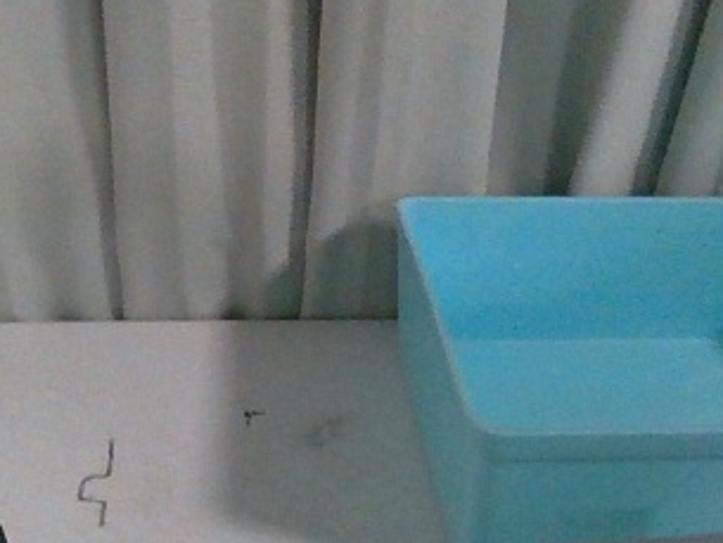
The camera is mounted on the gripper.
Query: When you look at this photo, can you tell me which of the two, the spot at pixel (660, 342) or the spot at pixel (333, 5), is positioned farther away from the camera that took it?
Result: In terms of distance to the camera, between the spot at pixel (660, 342) and the spot at pixel (333, 5) the larger belongs to the spot at pixel (660, 342).
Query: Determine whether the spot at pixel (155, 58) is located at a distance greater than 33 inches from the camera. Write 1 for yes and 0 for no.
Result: 0
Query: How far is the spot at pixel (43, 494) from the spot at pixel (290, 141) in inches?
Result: The vector from the spot at pixel (43, 494) to the spot at pixel (290, 141) has a length of 9.8 inches.
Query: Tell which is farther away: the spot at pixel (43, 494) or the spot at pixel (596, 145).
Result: Given the spot at pixel (43, 494) and the spot at pixel (596, 145), the farther one from the lens is the spot at pixel (596, 145).
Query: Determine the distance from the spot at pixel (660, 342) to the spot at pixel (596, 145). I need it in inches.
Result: The Euclidean distance from the spot at pixel (660, 342) to the spot at pixel (596, 145) measures 5.6 inches.
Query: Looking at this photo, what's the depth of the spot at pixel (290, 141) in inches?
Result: The distance from the camera to the spot at pixel (290, 141) is 22.5 inches.
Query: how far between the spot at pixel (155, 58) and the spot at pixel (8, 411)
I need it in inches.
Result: The straight-line distance between the spot at pixel (155, 58) and the spot at pixel (8, 411) is 8.6 inches.
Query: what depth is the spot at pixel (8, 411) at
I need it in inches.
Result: From the viewpoint of this photo, the spot at pixel (8, 411) is 21.0 inches away.
